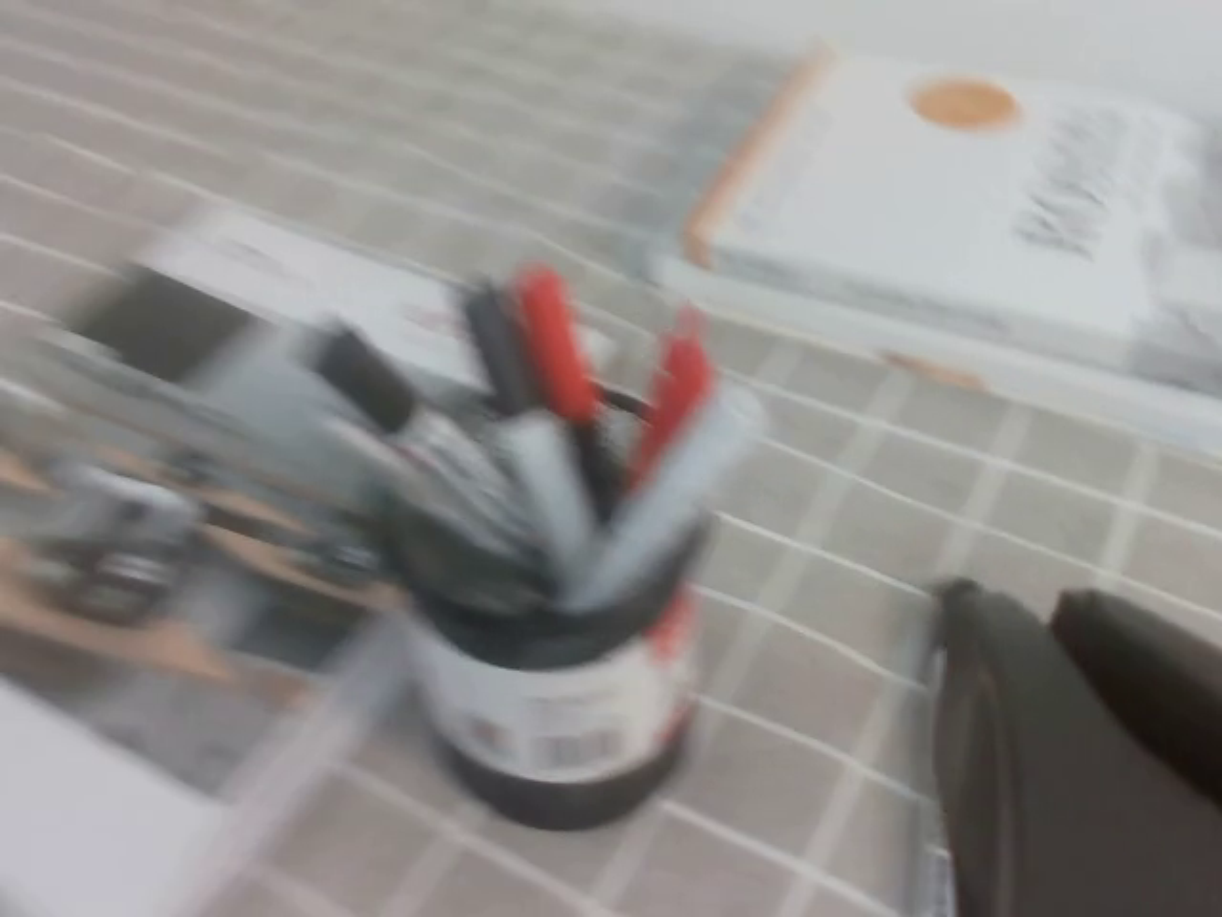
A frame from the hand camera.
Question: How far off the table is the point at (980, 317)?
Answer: It's 3 cm up.

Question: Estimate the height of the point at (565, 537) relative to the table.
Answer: It's 7 cm up.

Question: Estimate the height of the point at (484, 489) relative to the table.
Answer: Its height is 9 cm.

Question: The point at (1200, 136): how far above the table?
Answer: It's 4 cm up.

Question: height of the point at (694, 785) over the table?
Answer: It's 0 cm up.

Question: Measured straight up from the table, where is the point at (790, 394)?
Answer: Its height is 0 cm.

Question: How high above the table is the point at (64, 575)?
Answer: It's 2 cm up.

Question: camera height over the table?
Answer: The camera is at 31 cm.

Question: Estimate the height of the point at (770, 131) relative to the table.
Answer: It's 4 cm up.

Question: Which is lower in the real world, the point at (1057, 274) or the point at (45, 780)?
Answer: The point at (45, 780) is lower.

